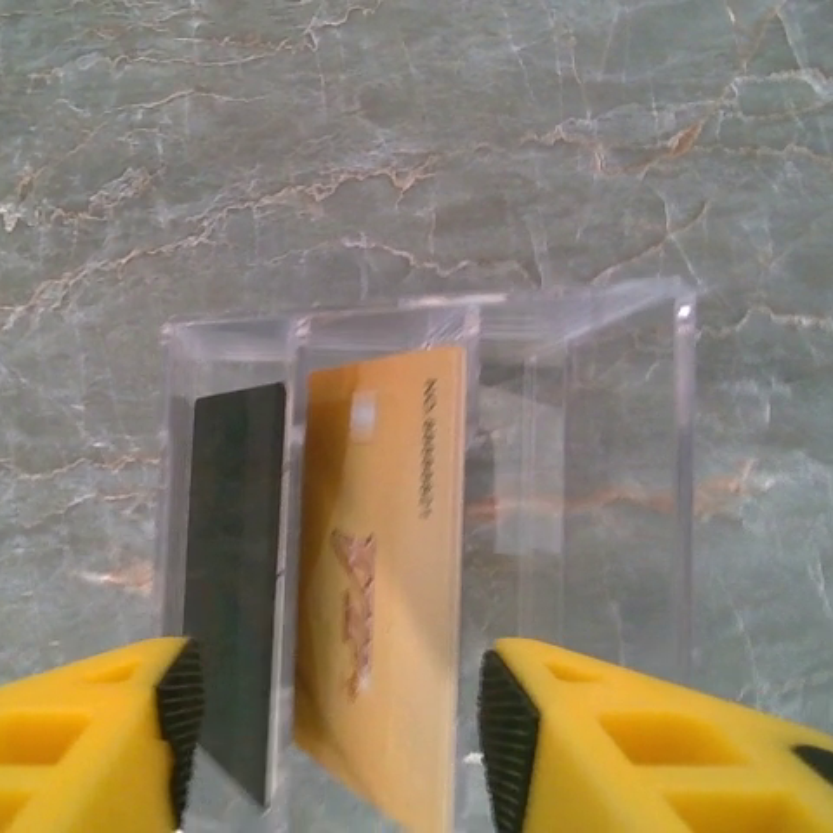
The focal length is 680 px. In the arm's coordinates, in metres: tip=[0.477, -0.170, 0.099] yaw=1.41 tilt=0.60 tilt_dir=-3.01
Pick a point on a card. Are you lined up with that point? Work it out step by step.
Card: at (242, 424)
Spot straight below the gripper: (378, 626)
Gap right in the picture: about -0.033 m
Gap up in the picture: about 0.040 m
Picture right, in the arm's axes = (cos(yaw), sin(yaw)) = (cos(1.41), sin(1.41)) = (0.160, 0.987)
Picture up, in the arm's axes = (-sin(yaw), cos(yaw)) = (-0.987, 0.160)
Move = gap right * picture right + gap up * picture up = -0.033 * (0.160, 0.987) + 0.040 * (-0.987, 0.160) = (-0.045, -0.026) m
Target = tip + move = (0.477, -0.170) + (-0.045, -0.026) = (0.432, -0.196) m
Length of the move = sqrt((-0.045)^2 + (-0.026)^2) = 0.052 m
Lined up (within 0.02 m)? 0.052 >= 0.02, so no
